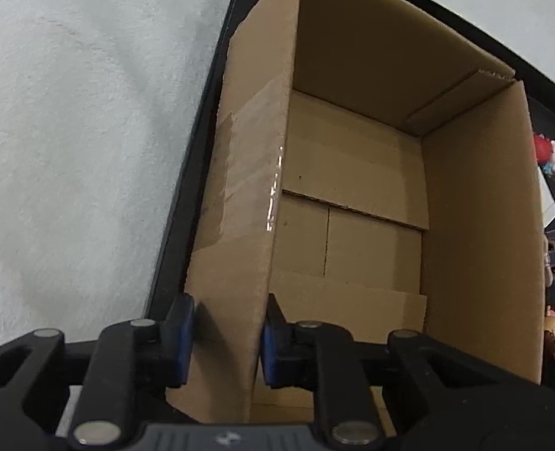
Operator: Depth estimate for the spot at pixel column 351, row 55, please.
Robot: Depth: 228 millimetres.
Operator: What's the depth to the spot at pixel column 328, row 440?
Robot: 61 millimetres from the camera.
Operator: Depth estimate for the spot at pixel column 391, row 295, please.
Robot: The spot at pixel column 391, row 295 sits about 255 millimetres away.
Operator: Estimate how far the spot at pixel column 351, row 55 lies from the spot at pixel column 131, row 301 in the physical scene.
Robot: They're about 175 millimetres apart.
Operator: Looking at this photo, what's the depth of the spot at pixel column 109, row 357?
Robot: The camera is 82 millimetres from the spot at pixel column 109, row 357.
